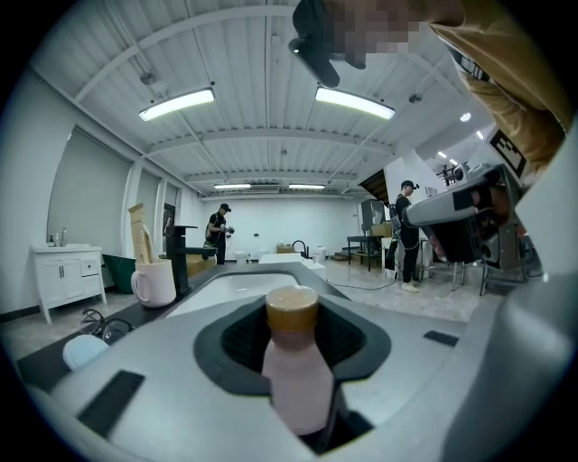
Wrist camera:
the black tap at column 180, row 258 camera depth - 1 ft
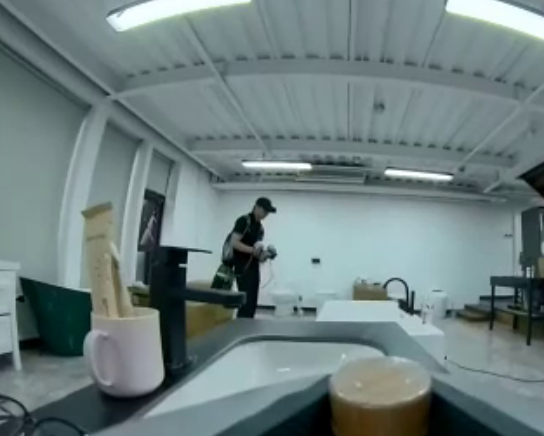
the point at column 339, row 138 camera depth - 12 ft
